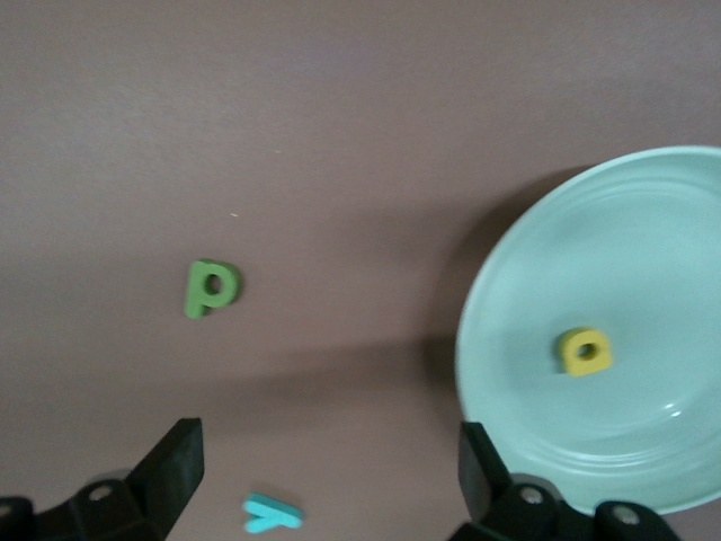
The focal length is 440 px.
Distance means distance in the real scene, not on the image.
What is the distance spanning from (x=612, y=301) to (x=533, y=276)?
0.048m

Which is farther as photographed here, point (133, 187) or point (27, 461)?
point (27, 461)

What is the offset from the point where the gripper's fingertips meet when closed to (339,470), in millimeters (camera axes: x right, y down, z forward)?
(-3, 60, 98)

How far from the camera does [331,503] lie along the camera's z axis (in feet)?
0.877

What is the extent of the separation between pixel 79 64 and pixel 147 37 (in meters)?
0.036

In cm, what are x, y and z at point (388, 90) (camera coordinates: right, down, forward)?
(1.2, -8.9, 21.4)

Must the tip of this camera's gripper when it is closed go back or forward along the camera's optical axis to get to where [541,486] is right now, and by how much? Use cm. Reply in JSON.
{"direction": "back", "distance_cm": 5.8}

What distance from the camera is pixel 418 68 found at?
0.212 m

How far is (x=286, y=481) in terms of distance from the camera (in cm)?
26.4

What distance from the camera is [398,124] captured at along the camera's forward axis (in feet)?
0.713

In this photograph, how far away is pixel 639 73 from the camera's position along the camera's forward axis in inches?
8.38

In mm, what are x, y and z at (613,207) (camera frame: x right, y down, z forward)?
(125, -32, 217)

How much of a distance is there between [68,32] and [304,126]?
12.0 cm

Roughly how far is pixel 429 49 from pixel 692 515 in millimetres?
319

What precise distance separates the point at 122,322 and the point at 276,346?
0.283 feet

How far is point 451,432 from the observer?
257 mm

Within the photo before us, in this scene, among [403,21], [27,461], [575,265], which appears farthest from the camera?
[27,461]

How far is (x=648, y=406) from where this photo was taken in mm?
249

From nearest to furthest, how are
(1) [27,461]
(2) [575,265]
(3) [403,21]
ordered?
1. (3) [403,21]
2. (2) [575,265]
3. (1) [27,461]

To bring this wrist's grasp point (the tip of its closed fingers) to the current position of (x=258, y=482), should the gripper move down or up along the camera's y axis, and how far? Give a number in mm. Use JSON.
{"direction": "down", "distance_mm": 69}

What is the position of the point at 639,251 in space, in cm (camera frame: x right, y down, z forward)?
(14.5, -1.1, 22.7)

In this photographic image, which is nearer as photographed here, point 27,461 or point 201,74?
point 201,74

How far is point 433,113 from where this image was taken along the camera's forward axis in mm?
216

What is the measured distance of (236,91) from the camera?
0.213m

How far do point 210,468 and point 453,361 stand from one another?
0.159 m

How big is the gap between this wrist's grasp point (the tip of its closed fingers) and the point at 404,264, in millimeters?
100

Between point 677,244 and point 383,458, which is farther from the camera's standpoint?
point 383,458
